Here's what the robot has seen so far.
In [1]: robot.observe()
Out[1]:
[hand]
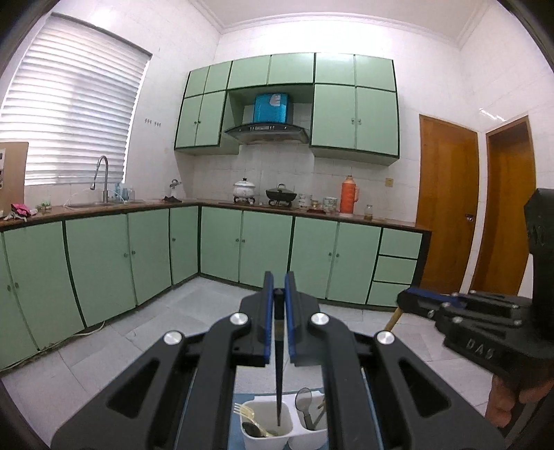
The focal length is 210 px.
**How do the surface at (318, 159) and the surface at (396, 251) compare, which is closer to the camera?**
The surface at (396, 251)

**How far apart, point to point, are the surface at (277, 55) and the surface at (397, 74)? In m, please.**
1.42 m

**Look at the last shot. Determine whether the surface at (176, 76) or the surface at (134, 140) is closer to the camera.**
The surface at (134, 140)

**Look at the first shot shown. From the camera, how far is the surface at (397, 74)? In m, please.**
1.73 m

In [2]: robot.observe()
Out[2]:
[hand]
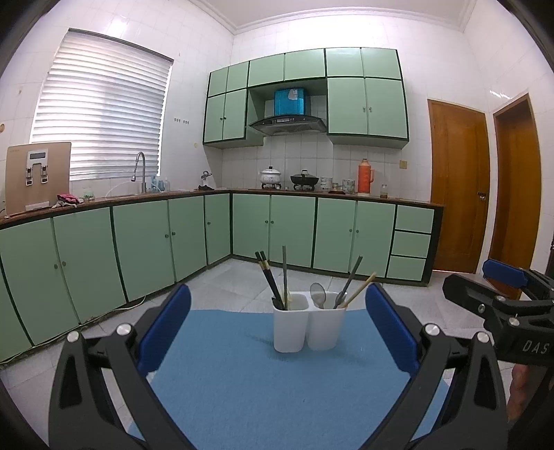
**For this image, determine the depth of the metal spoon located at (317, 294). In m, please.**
0.42 m

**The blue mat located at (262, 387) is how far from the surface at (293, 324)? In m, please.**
0.14 m

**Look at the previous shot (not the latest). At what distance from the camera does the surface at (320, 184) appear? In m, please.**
2.18 m

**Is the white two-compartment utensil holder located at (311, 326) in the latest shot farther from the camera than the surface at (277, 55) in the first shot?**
Nope

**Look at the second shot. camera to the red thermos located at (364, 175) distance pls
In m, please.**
1.77 m

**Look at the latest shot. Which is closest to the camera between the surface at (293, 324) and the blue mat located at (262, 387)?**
The blue mat located at (262, 387)

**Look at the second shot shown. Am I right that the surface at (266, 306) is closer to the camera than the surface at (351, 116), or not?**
Yep

